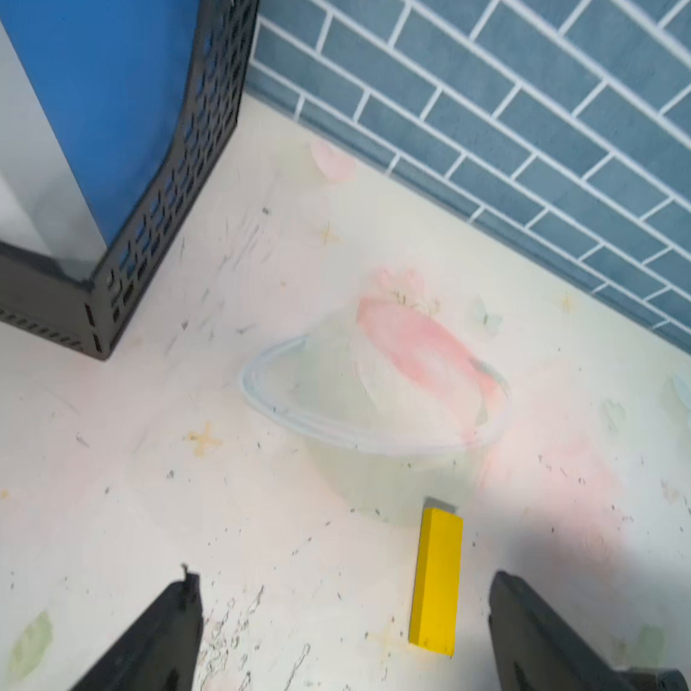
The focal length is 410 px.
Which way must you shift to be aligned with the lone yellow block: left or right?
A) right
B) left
A
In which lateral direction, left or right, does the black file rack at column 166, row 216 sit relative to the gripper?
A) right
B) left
B
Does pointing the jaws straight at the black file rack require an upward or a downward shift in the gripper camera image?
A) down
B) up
B
